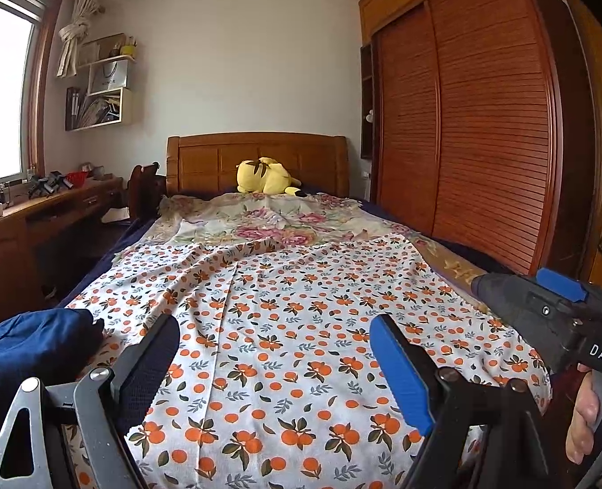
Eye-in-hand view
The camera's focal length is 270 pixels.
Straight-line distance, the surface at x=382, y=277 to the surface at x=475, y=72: 98 cm.
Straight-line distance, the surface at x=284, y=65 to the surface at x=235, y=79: 39 cm.
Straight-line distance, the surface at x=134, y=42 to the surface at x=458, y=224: 254 cm.
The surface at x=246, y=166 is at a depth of 178 cm.
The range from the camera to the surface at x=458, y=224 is 113 cm.
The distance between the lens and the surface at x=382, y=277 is 85 cm.
